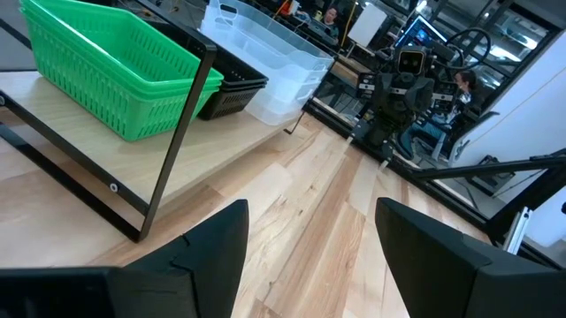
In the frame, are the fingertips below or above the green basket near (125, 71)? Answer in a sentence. The fingertips appear below the green basket near (125, 71) in the frame.
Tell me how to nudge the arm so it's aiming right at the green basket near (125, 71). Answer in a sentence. Getting the TCP in line with the green basket takes 139 millimeters to the left and 46 millimeters up.
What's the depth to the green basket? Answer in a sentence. From the look of it, the green basket is 226 millimeters from the camera.
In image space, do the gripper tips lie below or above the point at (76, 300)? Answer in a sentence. In the picture, the gripper tips are above the point at (76, 300).
